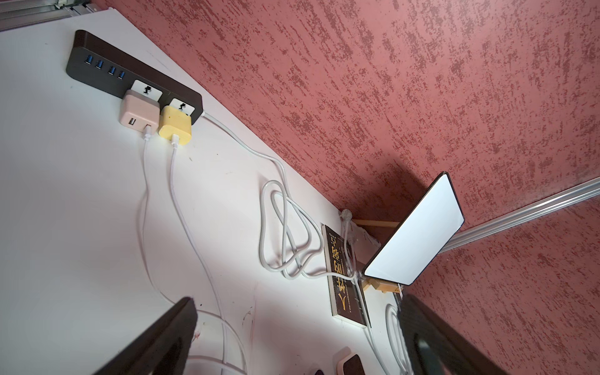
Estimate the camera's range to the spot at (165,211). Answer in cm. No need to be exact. 27
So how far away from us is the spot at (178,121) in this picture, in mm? 326
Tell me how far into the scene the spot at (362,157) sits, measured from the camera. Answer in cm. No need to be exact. 59
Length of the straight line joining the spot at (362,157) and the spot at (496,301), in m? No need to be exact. 0.64
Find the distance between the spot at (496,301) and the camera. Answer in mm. 682
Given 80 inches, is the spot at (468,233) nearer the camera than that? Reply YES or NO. YES
